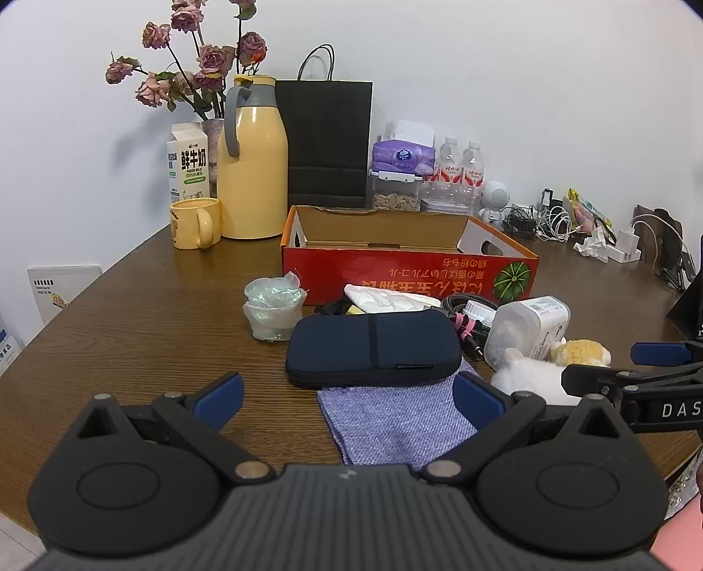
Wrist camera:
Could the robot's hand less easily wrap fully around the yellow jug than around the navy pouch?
yes
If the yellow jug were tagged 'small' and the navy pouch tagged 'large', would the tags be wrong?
yes
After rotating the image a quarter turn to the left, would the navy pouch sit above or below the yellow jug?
above
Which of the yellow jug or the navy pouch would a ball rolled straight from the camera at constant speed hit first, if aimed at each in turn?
the navy pouch
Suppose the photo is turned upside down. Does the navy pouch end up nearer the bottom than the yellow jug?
no
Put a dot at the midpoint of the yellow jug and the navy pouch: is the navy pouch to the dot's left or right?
right
